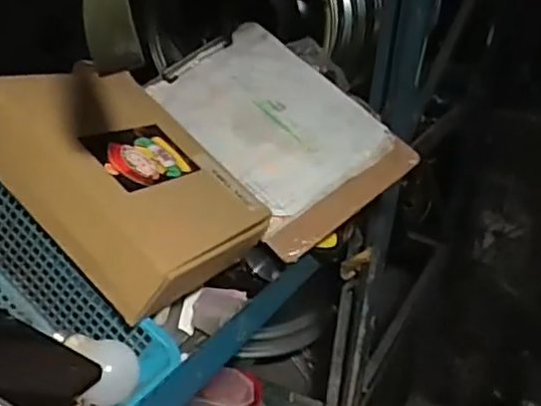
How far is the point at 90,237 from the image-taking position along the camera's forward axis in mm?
586

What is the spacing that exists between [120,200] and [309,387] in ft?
4.34

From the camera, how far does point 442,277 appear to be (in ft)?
7.74

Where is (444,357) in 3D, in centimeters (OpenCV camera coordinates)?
(70.0, 62.1, 249.0)

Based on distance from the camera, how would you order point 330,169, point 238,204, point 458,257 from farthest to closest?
point 458,257
point 330,169
point 238,204

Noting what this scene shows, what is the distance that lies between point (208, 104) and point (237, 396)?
2.203 ft

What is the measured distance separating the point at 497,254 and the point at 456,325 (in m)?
0.37

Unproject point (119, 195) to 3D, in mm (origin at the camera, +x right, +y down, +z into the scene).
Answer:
(-146, -7, 595)

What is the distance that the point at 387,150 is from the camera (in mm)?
798

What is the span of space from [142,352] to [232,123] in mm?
373

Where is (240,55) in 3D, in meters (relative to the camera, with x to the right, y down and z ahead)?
(-0.045, -0.219, 0.916)

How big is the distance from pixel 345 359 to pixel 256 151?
557 millimetres

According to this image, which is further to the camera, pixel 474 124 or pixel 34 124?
pixel 474 124

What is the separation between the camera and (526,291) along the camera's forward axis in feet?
7.38

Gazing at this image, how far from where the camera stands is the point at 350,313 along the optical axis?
45.25 inches

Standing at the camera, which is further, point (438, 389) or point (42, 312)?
point (438, 389)

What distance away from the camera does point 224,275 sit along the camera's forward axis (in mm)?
719

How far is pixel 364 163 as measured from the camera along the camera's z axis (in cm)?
78.8

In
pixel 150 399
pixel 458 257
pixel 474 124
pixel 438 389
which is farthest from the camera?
pixel 438 389

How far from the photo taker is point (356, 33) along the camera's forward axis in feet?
4.27

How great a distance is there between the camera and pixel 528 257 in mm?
2193

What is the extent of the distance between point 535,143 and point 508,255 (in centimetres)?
43.5

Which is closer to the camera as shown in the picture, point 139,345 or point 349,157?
point 139,345
